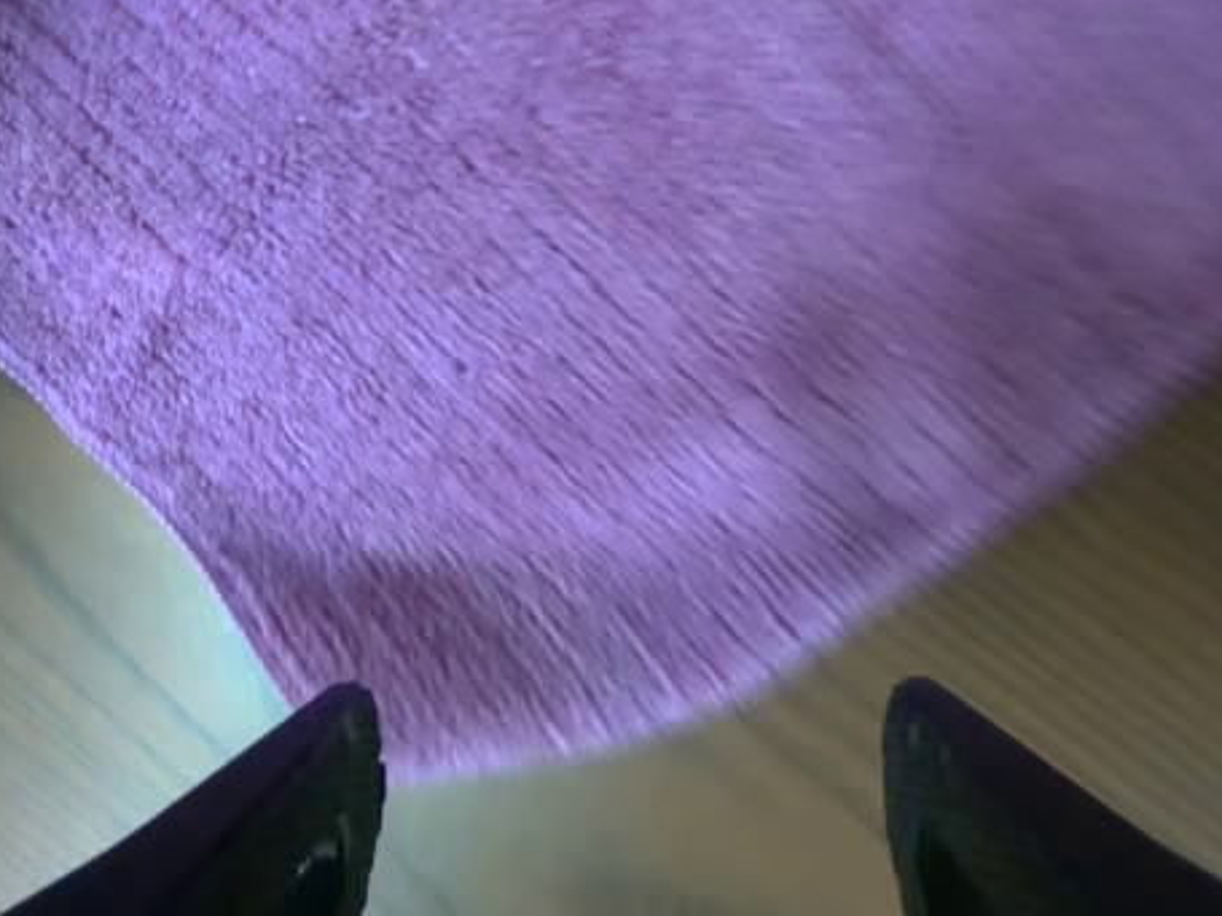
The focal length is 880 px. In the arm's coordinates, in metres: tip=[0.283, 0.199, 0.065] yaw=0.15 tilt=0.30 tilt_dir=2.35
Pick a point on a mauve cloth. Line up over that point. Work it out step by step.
Mauve cloth: pixel (584, 286)
Spot straight below the gripper: (694, 535)
Error right in the image ≈ -0.022 m
Error up in the image ≈ 0.048 m
Image right, in the arm's axes = (cos(yaw), sin(yaw)) = (cos(0.15), sin(0.15)) = (0.989, 0.149)
Image up, in the arm's axes = (-sin(yaw), cos(yaw)) = (-0.149, 0.989)
Move = error right × image right + error up × image up = -0.022 × (0.989, 0.149) + 0.048 × (-0.149, 0.989) = (-0.029, 0.044) m
Goal = tip + move = (0.283, 0.199) + (-0.029, 0.044) = (0.254, 0.243) m
Length of the move = √((-0.029)² + 0.044²) = 0.053 m
Lined up before moving (within 0.02 m)? 0.053 ≥ 0.02, so no
